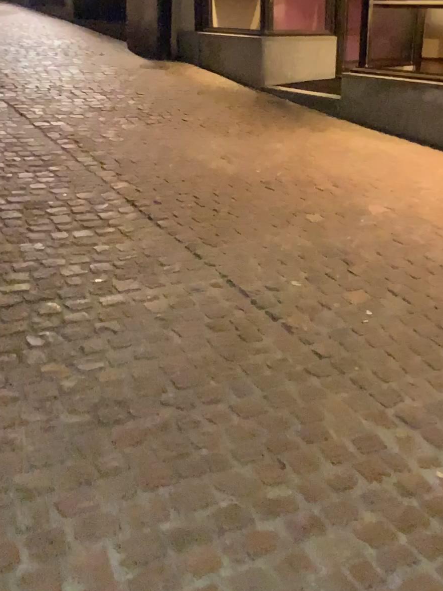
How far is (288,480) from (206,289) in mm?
1221

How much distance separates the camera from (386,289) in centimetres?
320

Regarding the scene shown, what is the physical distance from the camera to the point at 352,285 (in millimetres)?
3229

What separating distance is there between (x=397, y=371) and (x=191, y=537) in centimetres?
104

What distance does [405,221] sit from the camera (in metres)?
3.98

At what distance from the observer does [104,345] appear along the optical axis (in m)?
2.66

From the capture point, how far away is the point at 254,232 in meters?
3.75

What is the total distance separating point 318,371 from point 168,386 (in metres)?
0.50

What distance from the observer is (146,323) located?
9.31ft

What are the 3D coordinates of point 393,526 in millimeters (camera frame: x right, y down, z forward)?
(415, 556, 1901)

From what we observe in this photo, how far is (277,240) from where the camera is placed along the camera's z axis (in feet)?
12.0

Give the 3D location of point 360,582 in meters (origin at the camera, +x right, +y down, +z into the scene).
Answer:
(0.30, 0.63, 1.74)

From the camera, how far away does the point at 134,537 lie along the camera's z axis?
184 centimetres

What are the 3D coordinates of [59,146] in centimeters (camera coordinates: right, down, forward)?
(-98, -91, 492)

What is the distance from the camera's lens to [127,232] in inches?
144
